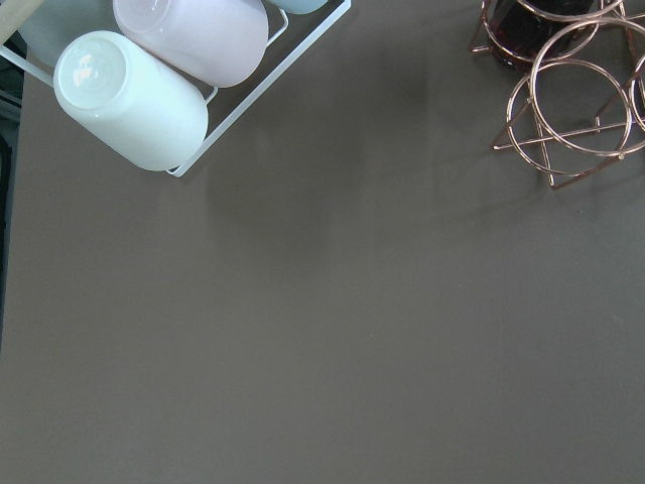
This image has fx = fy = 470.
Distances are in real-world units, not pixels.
<question>What's the straight distance from the point at (585, 394) over to the point at (132, 329)? Answer in a sentence.</question>
<answer>Going straight from the point at (585, 394) to the point at (132, 329) covers 40.0 centimeters.</answer>
<question>Is the point at (585, 394) less than 50 centimeters away from where the picture was taken? Write 1 for yes and 0 for no.</question>
<answer>1</answer>
<question>What's the straight distance from the point at (17, 295) over to the point at (213, 189)? Answer in a sentence.</question>
<answer>The 3D distance between the point at (17, 295) and the point at (213, 189) comes to 21.9 centimeters.</answer>
<question>Find the distance between the point at (17, 295) and the camera. Answer in a sentence.</question>
<answer>The point at (17, 295) lies at roughly 45.3 centimeters from the camera.</answer>
